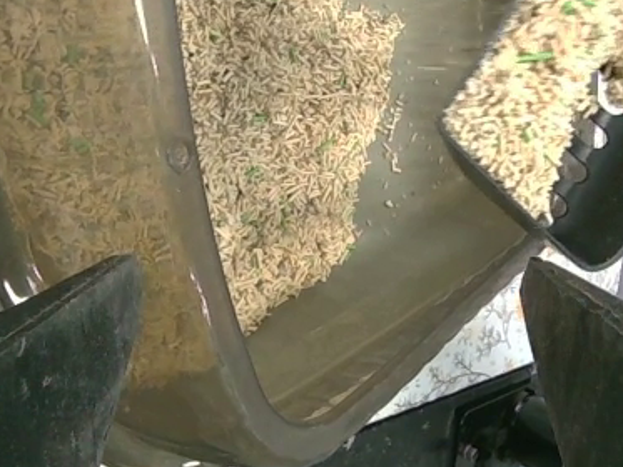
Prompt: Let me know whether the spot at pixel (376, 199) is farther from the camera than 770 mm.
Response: no

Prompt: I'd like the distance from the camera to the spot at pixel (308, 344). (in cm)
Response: Around 30.1 cm.

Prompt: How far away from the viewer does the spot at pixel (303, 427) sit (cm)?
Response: The depth is 19.3 cm.

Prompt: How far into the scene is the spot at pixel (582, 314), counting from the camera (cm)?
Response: The spot at pixel (582, 314) sits about 11.3 cm away.

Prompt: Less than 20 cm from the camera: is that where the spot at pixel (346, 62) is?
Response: no

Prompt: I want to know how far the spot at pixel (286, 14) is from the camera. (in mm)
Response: Its depth is about 291 mm.

